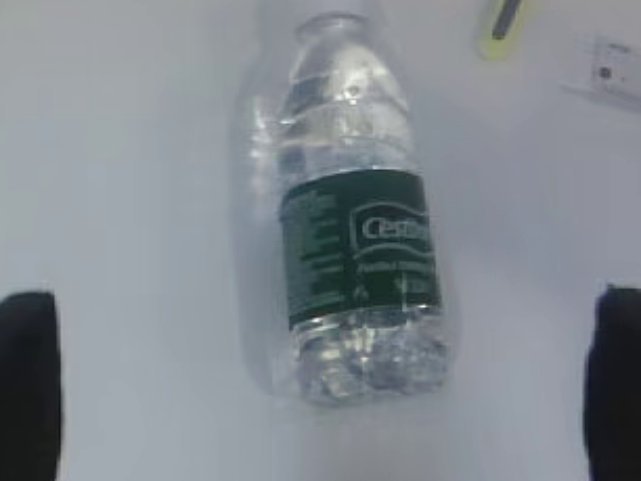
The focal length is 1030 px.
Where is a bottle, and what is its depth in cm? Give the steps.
Pixel: (363, 283)
Edges: (282, 202), (421, 184)
Span in the image = √((421 - 282)² + (202 - 184)²) = 140 px
Physical span ≈ 5.6 cm
Depth = focal length · physical span / span in the image = 1030 · 5.6 / 140 = 41.2 cm
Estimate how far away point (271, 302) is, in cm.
43.7
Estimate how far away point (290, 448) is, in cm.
41.6
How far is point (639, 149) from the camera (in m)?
0.486
